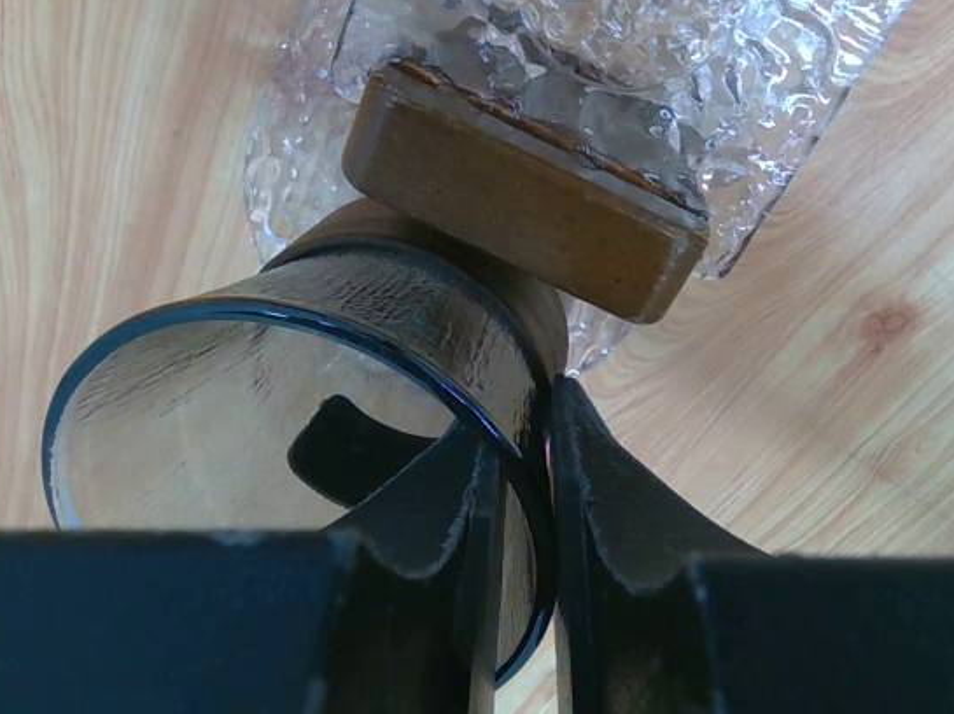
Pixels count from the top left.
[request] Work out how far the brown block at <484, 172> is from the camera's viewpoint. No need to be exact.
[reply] It's about 0.12 metres away.
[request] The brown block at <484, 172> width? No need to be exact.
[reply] I'd say 0.02 metres.
